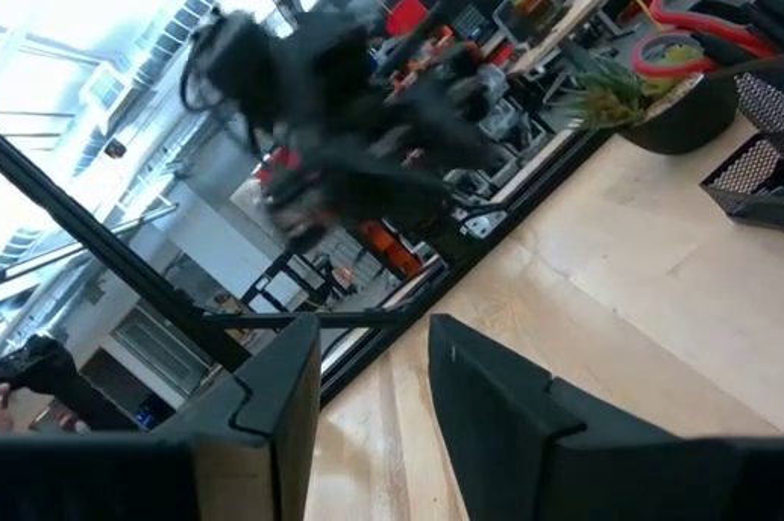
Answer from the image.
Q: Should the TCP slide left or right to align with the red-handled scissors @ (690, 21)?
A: Right
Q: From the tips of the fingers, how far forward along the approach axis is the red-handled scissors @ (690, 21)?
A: 27.7 centimetres
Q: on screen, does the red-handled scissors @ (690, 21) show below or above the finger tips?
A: Above
